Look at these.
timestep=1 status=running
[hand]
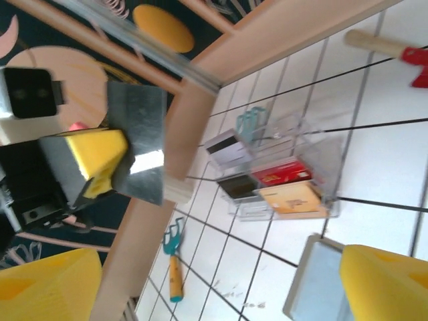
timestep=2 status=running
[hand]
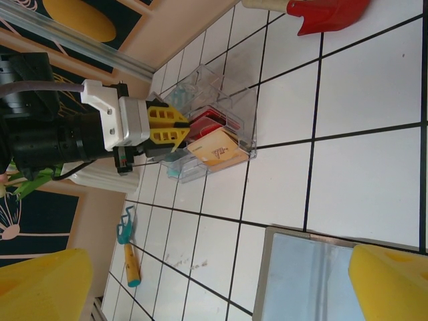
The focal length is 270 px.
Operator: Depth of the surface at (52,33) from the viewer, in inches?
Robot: 28.5 in
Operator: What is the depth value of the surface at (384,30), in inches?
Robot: 9.8 in
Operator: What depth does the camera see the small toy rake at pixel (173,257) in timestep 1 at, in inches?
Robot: 24.4 in
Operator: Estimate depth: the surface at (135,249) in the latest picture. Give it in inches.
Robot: 24.0 in
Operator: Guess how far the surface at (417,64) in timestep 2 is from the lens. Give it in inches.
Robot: 8.7 in
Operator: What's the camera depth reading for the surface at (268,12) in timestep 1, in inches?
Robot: 20.8 in
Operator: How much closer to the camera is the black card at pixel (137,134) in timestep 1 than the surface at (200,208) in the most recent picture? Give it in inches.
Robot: 9.8 in
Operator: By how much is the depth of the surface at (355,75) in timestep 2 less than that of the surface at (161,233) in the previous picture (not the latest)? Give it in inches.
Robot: 21.9 in
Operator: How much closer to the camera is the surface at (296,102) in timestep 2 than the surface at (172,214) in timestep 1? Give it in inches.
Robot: 17.4 in
